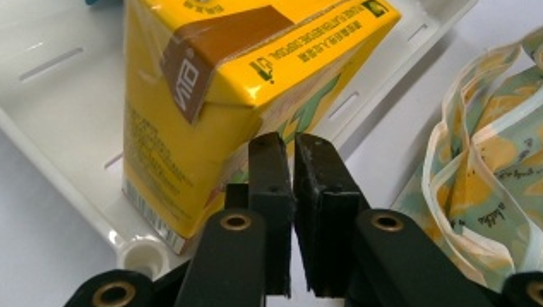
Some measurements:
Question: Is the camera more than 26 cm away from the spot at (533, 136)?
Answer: no

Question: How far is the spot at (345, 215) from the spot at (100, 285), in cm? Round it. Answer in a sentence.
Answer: The distance separating the spot at (345, 215) and the spot at (100, 285) is roughly 5 cm.

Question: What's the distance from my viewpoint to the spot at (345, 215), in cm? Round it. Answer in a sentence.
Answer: The spot at (345, 215) sits 8 cm from the camera.

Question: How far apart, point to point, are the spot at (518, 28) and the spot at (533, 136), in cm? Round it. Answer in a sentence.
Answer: Taking depth into account, the spot at (518, 28) and the spot at (533, 136) are 22 cm apart.

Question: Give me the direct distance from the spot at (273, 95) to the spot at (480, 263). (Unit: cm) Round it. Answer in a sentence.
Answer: The spot at (273, 95) and the spot at (480, 263) sit about 12 cm from each other.

